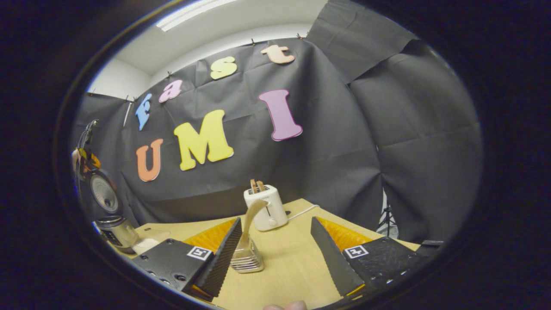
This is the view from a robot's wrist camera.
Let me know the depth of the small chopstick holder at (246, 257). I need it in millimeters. ~233 mm.
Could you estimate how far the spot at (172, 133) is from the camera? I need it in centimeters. ~71.6 cm.
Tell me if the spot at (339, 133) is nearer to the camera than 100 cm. Yes.
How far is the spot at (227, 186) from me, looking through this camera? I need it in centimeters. ~69.5 cm.
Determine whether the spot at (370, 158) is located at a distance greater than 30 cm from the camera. Yes.
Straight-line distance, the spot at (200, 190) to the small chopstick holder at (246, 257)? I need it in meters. ~0.572 m.
